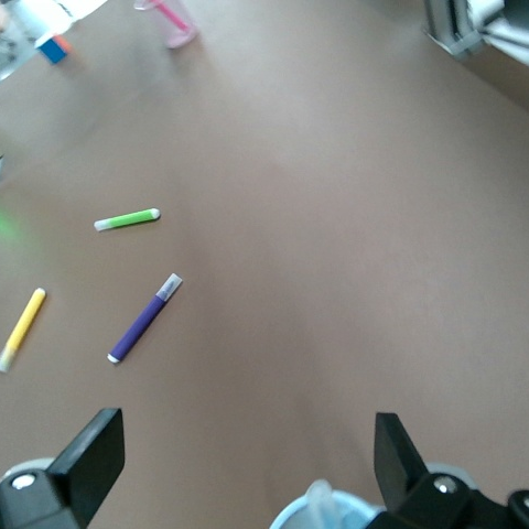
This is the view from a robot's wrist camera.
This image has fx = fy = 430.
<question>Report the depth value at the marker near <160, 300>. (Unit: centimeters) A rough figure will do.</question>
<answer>54 centimeters</answer>
